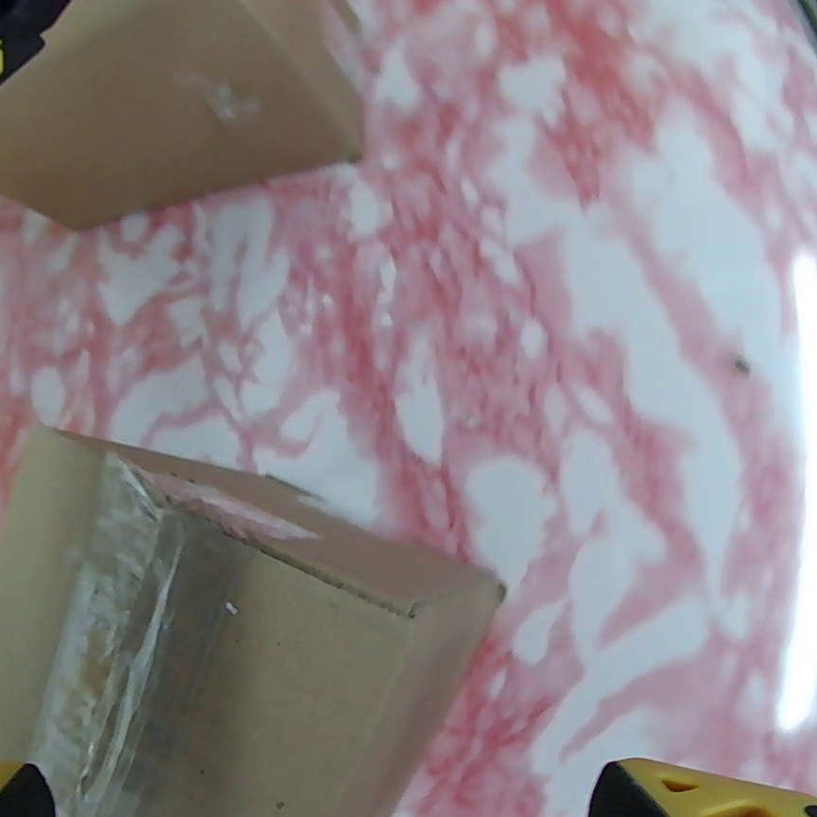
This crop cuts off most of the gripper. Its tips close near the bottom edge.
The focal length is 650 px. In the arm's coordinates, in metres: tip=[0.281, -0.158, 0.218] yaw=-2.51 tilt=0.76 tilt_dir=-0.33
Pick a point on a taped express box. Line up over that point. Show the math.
Taped express box: pixel (217, 667)
Where the gripper would land: (398, 717)
Offset right in the picture ≈ -0.043 m
Offset up in the picture ≈ 0.010 m
Picture right, in the arm's axes = (cos(yaw), sin(yaw)) = (cos(-2.51), sin(-2.51)) = (-0.807, -0.590)
Picture up, in the arm's axes = (-sin(yaw), cos(yaw)) = (0.590, -0.807)
Move = offset right * picture right + offset up * picture up = -0.043 * (-0.807, -0.590) + 0.010 * (0.590, -0.807) = (0.041, 0.017) m
New position = tip + move = (0.281, -0.158) + (0.041, 0.017) = (0.322, -0.141) m
Distance to move = sqrt(0.041^2 + 0.017^2) = 0.044 m
Lined up already (within 0.02 m)? 0.044 >= 0.02, so no
